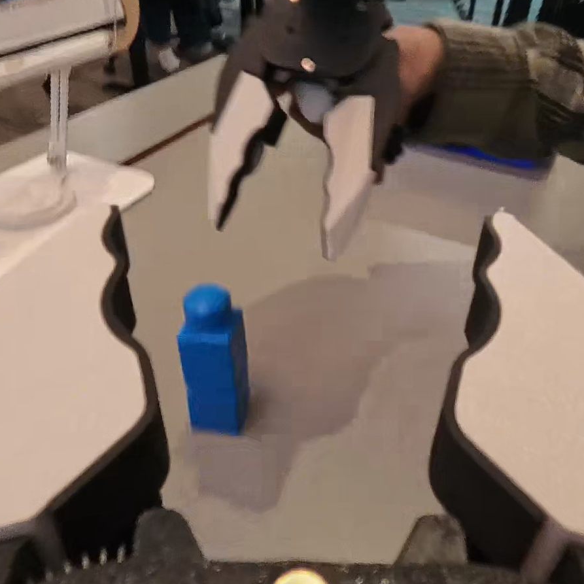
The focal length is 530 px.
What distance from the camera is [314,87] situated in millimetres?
300

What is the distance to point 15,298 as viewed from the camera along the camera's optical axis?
0.304 ft

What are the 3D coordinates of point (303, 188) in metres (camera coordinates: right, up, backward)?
(0.013, 0.124, -0.597)

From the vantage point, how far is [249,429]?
0.351 meters

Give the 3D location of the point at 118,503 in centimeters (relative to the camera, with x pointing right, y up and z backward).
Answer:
(-2.3, -2.7, -7.2)

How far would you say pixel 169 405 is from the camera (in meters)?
0.366

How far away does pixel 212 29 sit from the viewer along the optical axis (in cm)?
350.8

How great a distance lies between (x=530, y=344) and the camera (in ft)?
0.278

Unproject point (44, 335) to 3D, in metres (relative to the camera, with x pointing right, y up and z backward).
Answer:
(-0.039, -0.006, -0.086)

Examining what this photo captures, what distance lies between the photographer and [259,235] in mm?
522

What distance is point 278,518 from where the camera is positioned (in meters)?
0.307

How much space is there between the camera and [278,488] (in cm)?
32.1
